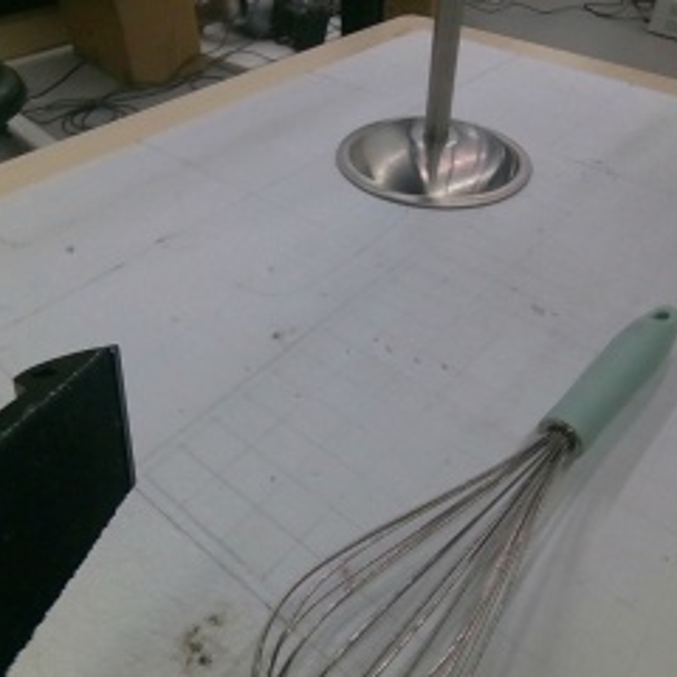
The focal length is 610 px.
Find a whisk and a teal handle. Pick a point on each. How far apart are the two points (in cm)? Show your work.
Whisk: at (393, 613), depth: about 22.0 cm
Teal handle: at (627, 359), depth: about 28.8 cm
Gap across the image: about 14.5 cm
Depth gap = 28.8 - 22.0 = 6.8 cm
Distance = sqrt(gap across the image^2 + depth gap^2) = sqrt(14.5^2 + 6.8^2) = 16.0 cm
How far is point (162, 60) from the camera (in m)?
2.145
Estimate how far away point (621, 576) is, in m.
0.232
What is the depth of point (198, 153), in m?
0.475
